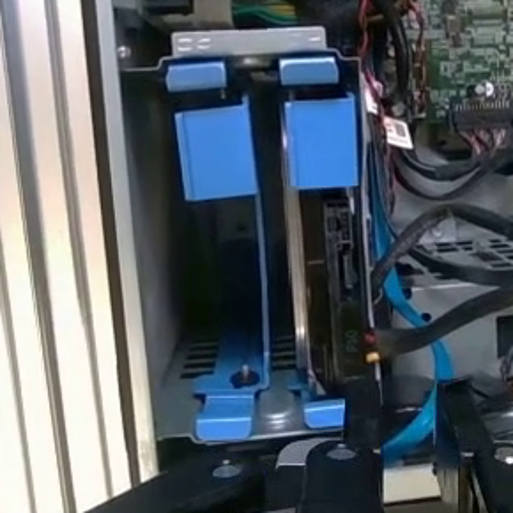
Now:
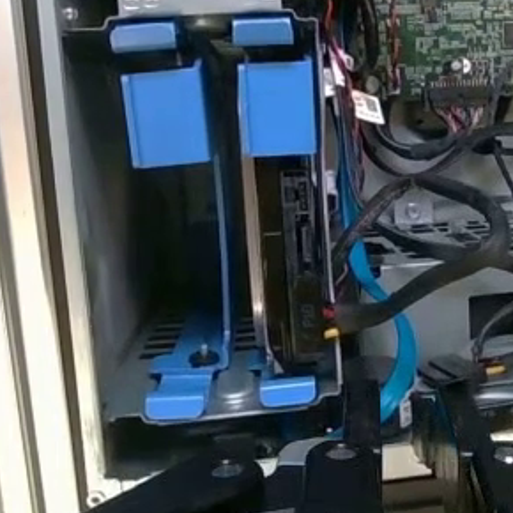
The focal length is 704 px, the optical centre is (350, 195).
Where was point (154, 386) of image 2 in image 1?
[200, 406]
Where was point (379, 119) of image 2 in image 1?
[407, 143]
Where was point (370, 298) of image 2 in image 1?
[404, 320]
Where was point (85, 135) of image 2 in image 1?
[138, 168]
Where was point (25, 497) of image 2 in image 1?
[59, 509]
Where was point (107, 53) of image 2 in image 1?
[159, 91]
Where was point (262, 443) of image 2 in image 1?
hidden
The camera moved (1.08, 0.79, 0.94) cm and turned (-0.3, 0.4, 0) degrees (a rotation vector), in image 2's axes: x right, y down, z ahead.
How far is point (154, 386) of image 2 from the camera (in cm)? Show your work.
Match in image 1: (200, 406)
Lens distortion: small
Corrected for the turn = (200, 406) rotated by (0.3, -0.4, 0) degrees = (195, 402)
Parallax in x = 195 - 154 = 41 px
Pixels from centre = 195 - 350 = -155 px
Depth = (focal length * move right - pixels from centre * move ahead) / parallax = (704 * 1.08 - (-155) * 0.94) / 41 = (760.32 - (-145.7)) / 41 = 906.02 / 41 = 22.1 cm
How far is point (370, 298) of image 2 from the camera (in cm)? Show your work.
Match in image 1: (404, 320)
Lens distortion: small
Corrected for the turn = (404, 320) rotated by (0.3, -0.4, 0) degrees = (399, 316)
Parallax in x = 399 - 370 = 29 px
Pixels from centre = 399 - 350 = 49 px
Depth = (focal length * move right - pixels from centre * move ahead) / parallax = (704 * 1.08 - 49 * 0.94) / 29 = (760.32 - 46.06) / 29 = 714.26 / 29 = 24.6 cm
